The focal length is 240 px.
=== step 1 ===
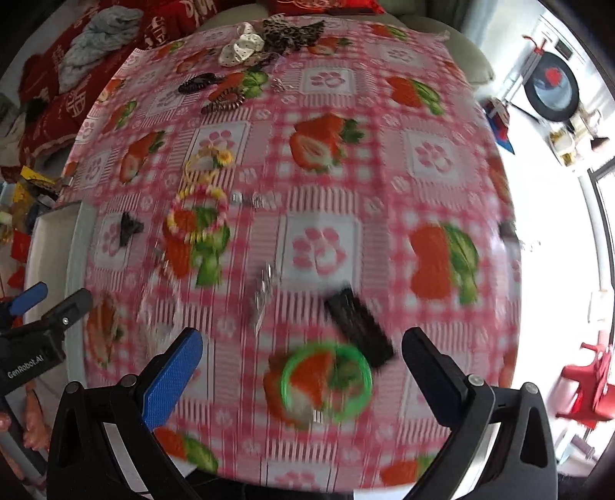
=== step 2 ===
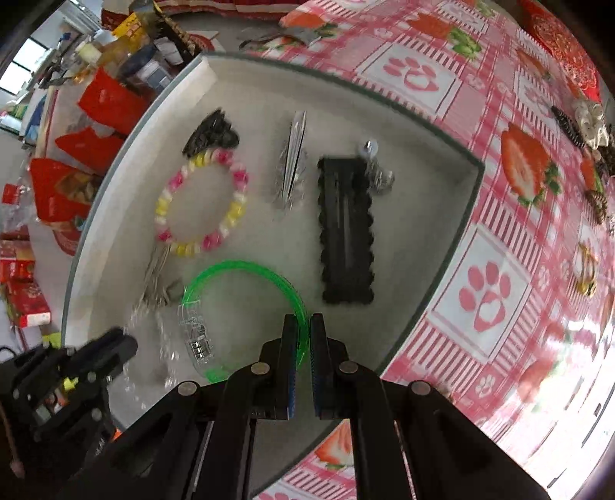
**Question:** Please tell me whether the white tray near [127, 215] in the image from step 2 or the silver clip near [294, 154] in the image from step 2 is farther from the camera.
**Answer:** white tray

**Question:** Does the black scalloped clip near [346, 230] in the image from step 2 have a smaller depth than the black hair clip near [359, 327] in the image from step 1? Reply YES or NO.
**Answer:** YES

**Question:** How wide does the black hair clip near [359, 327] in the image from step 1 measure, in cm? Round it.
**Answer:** 3

